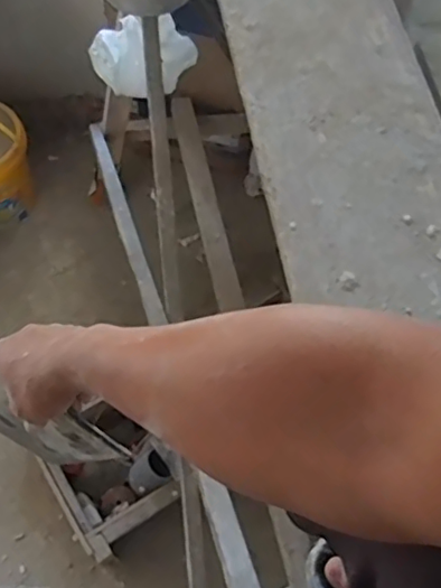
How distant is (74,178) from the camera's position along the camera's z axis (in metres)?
2.427

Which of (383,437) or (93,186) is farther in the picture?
(93,186)

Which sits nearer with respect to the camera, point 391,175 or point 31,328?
point 31,328

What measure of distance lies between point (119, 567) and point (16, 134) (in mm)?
1393

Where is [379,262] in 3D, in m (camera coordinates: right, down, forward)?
(0.203, -0.040, 0.810)

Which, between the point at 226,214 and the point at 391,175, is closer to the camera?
the point at 391,175

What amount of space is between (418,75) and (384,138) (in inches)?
5.42

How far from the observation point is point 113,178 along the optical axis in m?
1.699

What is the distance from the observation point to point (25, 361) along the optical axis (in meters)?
0.430

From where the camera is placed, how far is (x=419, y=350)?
229 millimetres

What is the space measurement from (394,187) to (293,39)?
309 millimetres

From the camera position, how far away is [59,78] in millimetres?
2264

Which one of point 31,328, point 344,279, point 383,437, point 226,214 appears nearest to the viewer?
point 383,437

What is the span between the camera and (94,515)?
1775 mm

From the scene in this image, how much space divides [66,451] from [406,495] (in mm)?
410

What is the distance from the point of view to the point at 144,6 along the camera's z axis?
109.4 centimetres

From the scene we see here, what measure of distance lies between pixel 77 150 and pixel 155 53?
52.52 inches

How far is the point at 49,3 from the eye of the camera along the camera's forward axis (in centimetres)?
200.9

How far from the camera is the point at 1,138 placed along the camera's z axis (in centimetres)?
197.1

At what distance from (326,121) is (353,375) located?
0.728 meters

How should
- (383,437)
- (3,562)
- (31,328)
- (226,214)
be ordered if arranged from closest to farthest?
(383,437) < (31,328) < (3,562) < (226,214)

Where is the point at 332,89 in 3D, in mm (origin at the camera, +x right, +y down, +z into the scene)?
(164, -300, 928)

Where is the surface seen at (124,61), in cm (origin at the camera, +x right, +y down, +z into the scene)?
(-20.3, -49.1, 130.8)
